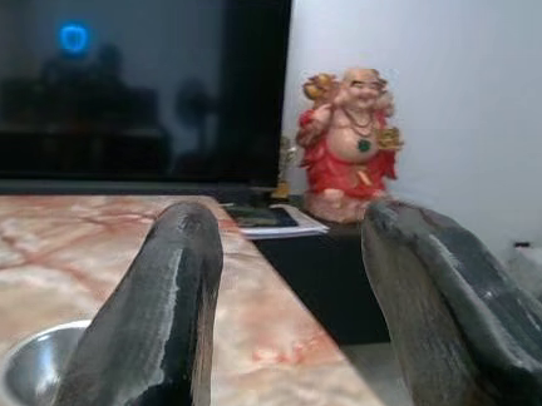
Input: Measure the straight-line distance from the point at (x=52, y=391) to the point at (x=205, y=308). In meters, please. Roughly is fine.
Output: 0.35
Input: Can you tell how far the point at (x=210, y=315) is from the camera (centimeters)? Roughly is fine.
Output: 8
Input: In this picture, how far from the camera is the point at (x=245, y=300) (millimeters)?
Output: 567
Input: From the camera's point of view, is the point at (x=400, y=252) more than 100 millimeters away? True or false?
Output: False
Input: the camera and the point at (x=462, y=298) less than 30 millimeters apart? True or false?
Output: False
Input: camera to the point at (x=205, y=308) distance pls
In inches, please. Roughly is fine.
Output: 3
